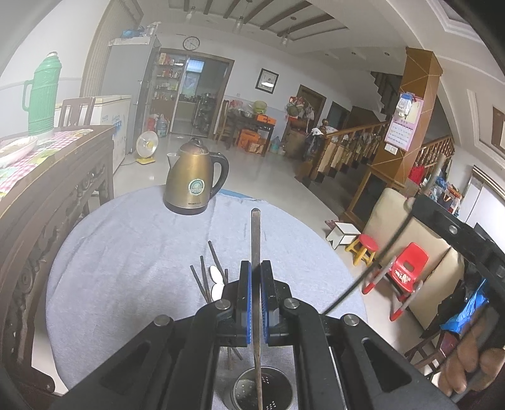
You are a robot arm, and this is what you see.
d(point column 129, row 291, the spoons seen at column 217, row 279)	0.20 m.
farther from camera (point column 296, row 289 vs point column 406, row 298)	Point column 406, row 298.
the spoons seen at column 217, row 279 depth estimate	0.41 m.
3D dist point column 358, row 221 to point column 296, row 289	2.05 m.
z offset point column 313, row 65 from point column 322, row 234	1.72 m.
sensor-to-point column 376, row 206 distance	1.72 m.
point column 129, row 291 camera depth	0.32 m.
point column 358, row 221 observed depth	2.13 m.
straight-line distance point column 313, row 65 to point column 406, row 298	5.31 m.
